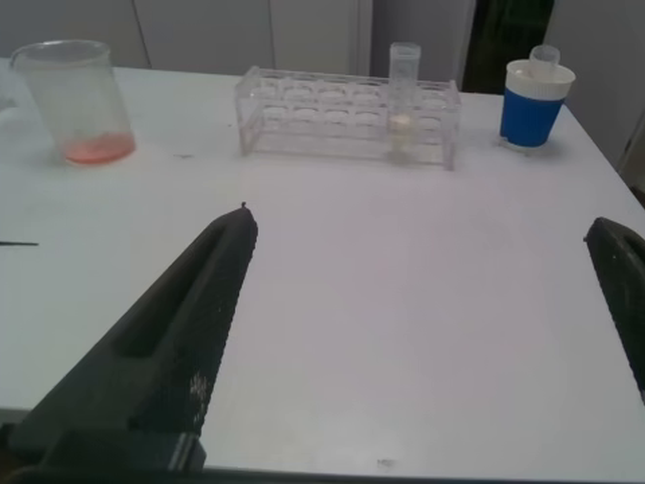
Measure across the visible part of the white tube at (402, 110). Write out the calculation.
Actual size ~ 12.4 cm
Edges: (401, 163), (405, 43)
Size in the image = sqrt((405 - 401)**2 + (163 - 43)**2) = 120 px
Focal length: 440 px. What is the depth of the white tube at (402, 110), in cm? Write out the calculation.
Distance from the camera = focal length * actual size / size in the image = 440 * 12.4 / 120 = 45.5 cm
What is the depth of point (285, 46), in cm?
130.4
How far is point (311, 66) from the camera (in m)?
1.240
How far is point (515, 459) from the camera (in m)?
0.249
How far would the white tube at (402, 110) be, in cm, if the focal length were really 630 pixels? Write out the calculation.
Distance from the camera = focal length * actual size / size in the image = 630 * 12.4 / 120 = 65.1 cm
